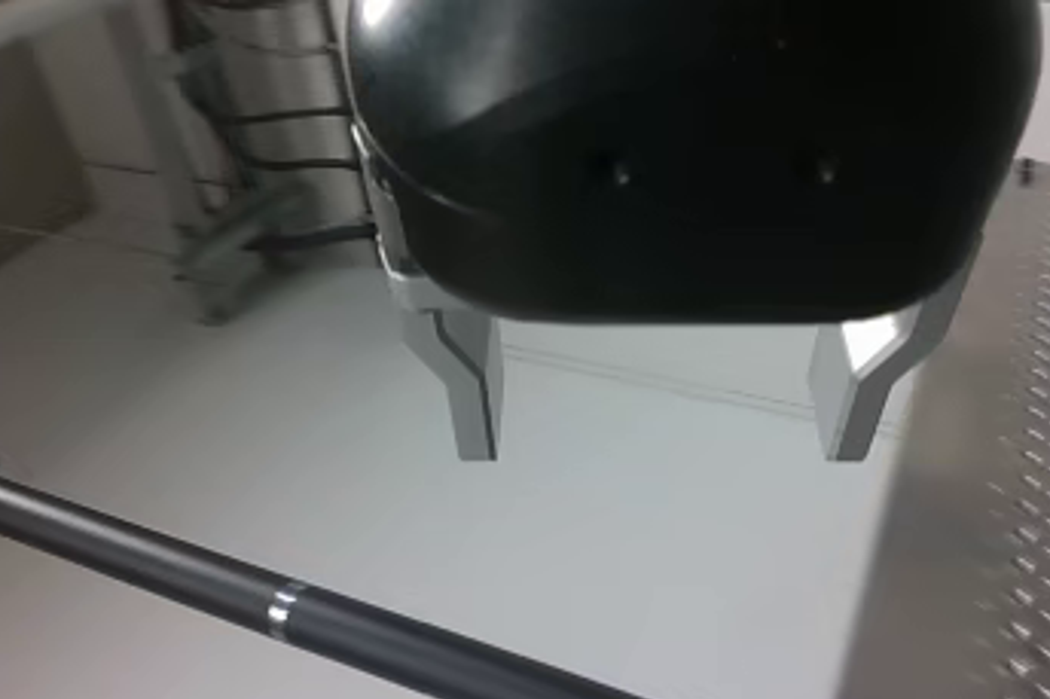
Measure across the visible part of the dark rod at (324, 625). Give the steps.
Physical span ≈ 2.8 cm
Edge pixels: (315, 651), (335, 594)
Apparent span = √((335 − 315)² + (651 − 594)²) = 60 px
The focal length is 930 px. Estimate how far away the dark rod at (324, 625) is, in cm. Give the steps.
Distance from the camera = focal length × physical span ÷ apparent span = 930 × 2.8 ÷ 60 = 43.4 cm
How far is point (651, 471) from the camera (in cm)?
152.1
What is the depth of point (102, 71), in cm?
205.5
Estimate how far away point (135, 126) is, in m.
2.129
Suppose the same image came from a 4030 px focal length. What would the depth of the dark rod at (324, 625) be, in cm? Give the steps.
Distance from the camera = focal length × physical span ÷ apparent span = 4030 × 2.8 ÷ 60 = 188.1 cm
